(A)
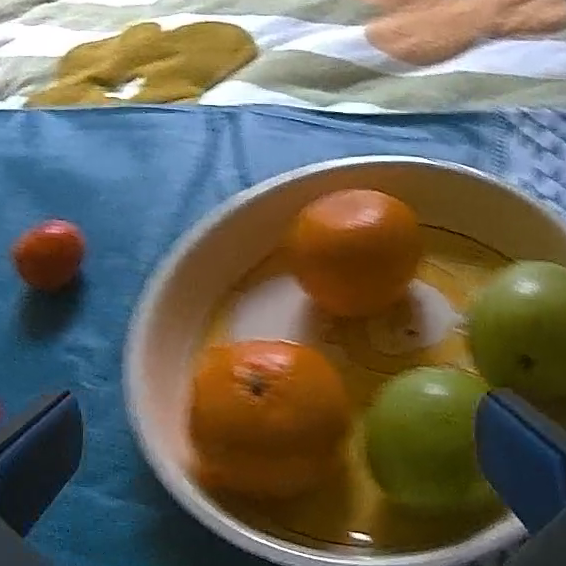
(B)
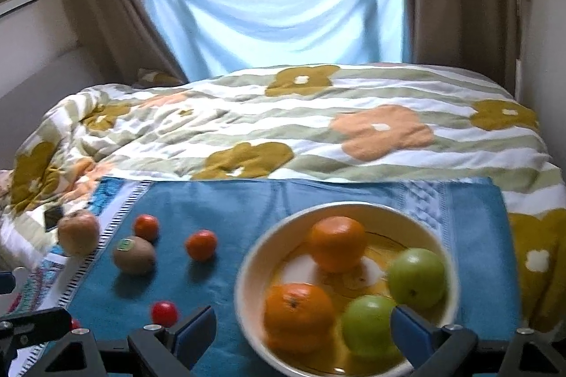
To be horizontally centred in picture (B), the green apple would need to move left.
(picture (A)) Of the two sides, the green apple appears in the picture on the right.
